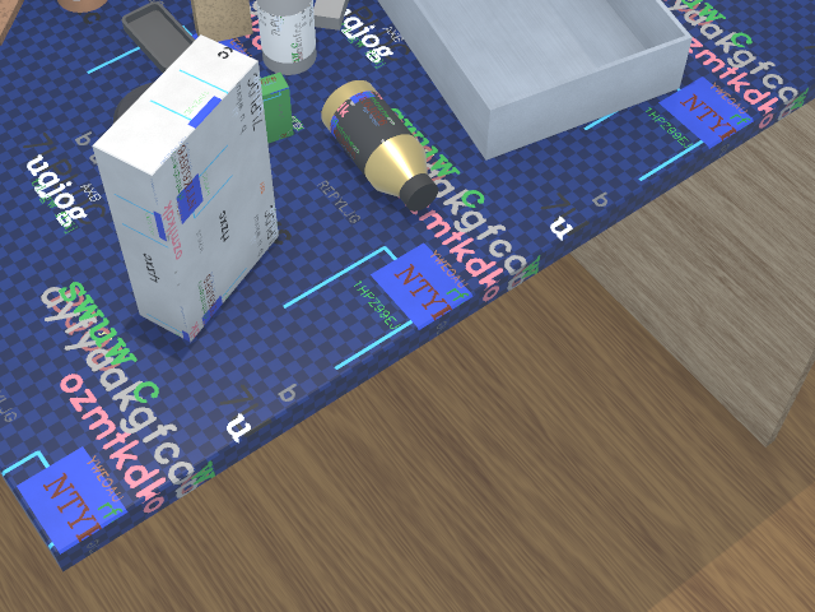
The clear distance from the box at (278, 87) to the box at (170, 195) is 3 inches.
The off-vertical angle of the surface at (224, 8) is 0°.
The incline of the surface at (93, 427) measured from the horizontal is 0°.
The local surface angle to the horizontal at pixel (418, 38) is 90°.
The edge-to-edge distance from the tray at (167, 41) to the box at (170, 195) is 7 inches.
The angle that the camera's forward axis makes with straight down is 34°.
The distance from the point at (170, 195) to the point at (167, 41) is 14 inches.
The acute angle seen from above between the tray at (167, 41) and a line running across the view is 52°.
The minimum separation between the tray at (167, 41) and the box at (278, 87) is 4 inches.
